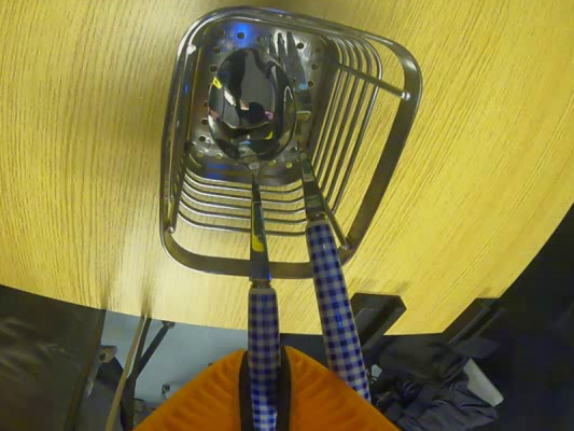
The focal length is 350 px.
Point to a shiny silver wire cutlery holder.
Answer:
(290, 137)

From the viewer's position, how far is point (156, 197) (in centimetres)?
22.4

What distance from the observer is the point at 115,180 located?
8.26 inches

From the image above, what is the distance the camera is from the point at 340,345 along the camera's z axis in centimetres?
11.7

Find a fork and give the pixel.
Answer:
(333, 297)

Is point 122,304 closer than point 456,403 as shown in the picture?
Yes

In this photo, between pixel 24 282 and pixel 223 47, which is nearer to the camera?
pixel 223 47

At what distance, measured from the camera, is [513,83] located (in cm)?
20.4

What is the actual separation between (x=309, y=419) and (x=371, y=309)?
0.781 ft

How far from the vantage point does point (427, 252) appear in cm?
29.4

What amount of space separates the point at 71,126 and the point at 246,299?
0.208 metres

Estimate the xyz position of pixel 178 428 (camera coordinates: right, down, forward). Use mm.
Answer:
(-29, 69, 79)

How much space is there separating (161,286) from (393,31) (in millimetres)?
272

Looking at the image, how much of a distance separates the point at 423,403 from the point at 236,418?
0.716 m

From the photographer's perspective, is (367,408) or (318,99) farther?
(318,99)

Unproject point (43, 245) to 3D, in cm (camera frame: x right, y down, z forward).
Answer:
(-19.1, 2.7, 23.0)

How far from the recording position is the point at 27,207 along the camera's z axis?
208 mm

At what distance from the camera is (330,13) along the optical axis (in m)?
0.166

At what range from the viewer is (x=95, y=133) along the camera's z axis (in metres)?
0.187
